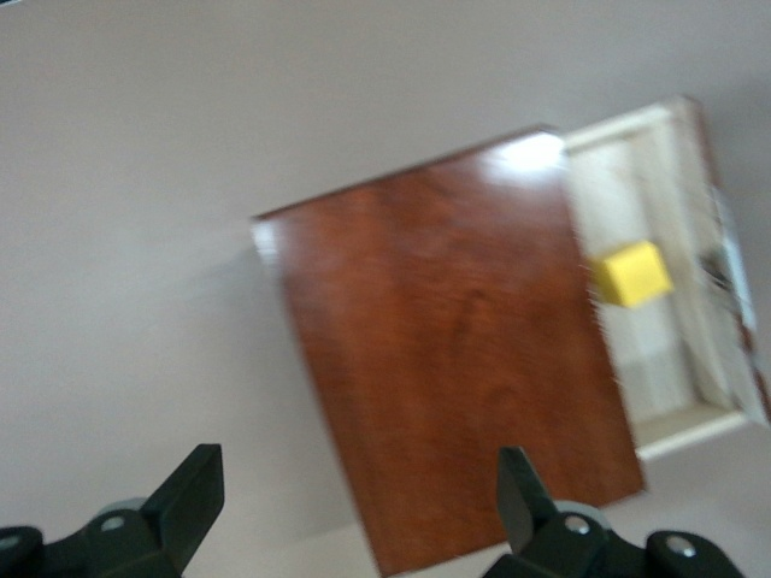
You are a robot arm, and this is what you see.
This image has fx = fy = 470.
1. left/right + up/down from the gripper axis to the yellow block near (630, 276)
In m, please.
0.249 m to the right / 0.054 m up.
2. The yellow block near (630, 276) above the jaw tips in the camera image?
Yes.
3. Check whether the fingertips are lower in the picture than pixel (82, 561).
No.
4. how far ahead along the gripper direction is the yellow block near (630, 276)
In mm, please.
Around 302 mm.
